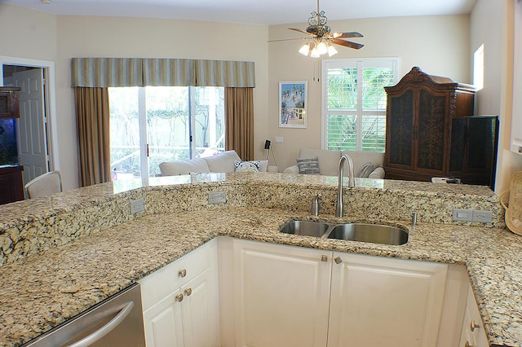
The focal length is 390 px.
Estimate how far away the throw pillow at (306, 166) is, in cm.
625.0
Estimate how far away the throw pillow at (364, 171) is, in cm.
584.4
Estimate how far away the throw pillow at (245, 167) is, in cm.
583.6
